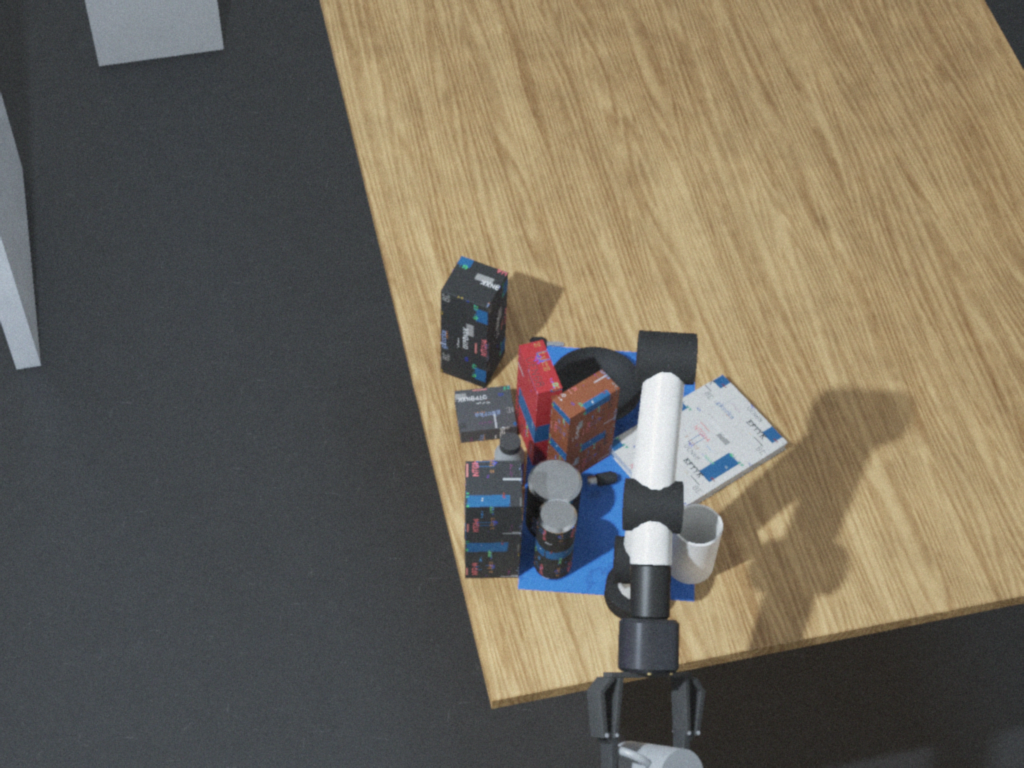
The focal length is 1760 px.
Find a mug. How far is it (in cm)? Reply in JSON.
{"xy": [696, 544], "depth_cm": 236.7}
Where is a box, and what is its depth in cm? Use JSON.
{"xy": [492, 518], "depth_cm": 231.8}
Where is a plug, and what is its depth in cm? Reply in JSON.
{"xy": [602, 479], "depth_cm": 252.5}
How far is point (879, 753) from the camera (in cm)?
303.9
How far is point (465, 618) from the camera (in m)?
3.17
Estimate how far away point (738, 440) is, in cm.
257.1
